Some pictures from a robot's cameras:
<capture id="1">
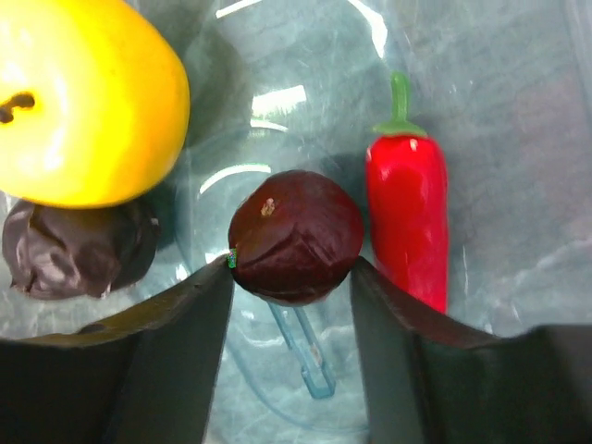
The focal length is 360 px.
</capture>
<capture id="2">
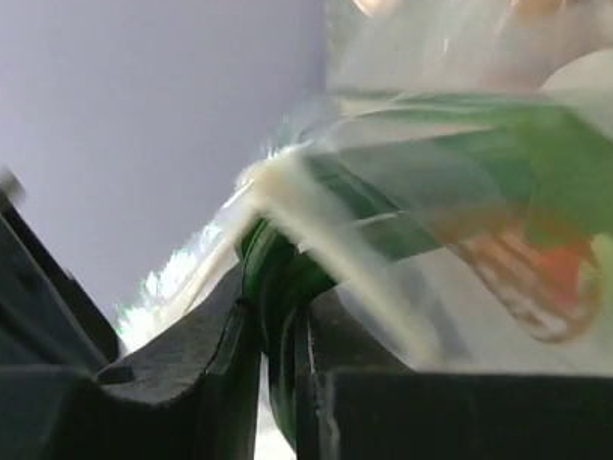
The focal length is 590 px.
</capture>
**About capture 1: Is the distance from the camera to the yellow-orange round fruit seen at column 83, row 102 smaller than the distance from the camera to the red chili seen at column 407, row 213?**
yes

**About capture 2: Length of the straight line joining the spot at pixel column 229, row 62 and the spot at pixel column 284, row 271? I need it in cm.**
Close to 59.6 centimeters.

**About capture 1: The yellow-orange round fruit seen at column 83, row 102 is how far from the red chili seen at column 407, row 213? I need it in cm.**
~11.0 centimeters

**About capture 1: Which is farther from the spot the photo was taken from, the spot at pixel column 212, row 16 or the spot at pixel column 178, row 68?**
It's the spot at pixel column 212, row 16.

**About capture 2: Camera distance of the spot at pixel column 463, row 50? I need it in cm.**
Depth: 36.6 centimeters.

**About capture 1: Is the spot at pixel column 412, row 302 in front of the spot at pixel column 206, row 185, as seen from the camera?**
yes

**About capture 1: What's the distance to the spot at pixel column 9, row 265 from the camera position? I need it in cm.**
The spot at pixel column 9, row 265 sits about 15.0 centimeters away.

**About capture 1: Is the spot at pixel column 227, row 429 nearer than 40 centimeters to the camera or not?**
yes

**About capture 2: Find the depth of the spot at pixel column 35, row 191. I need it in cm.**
The depth is 70.9 centimeters.

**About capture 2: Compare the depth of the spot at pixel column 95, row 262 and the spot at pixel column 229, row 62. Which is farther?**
The spot at pixel column 95, row 262 is more distant.

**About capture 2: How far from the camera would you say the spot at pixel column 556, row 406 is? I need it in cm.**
Around 3.4 centimeters.

